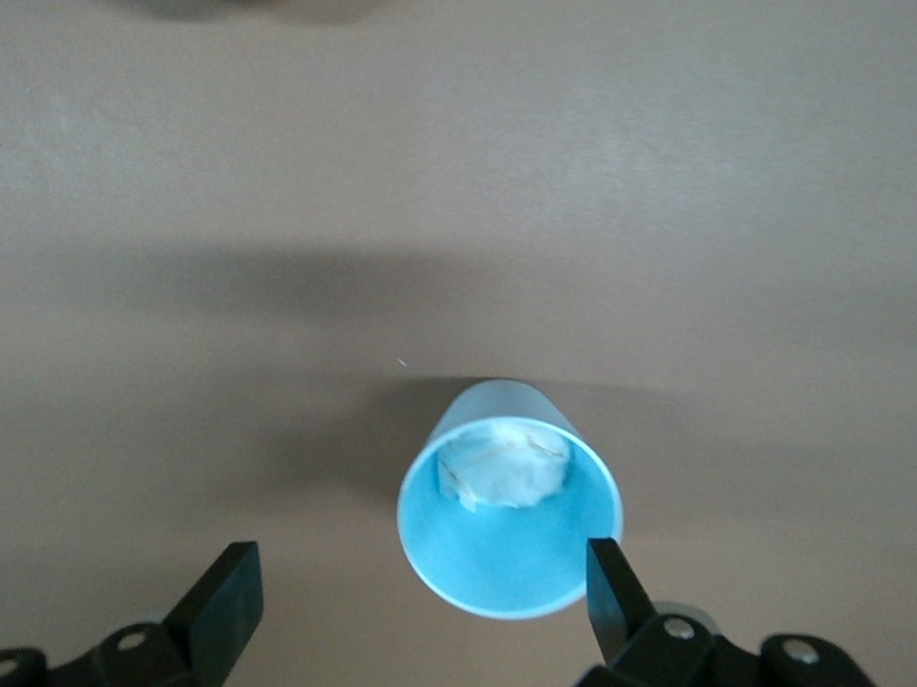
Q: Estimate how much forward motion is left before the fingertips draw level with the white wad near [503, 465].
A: 7.9 cm
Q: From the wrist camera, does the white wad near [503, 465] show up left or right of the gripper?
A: right
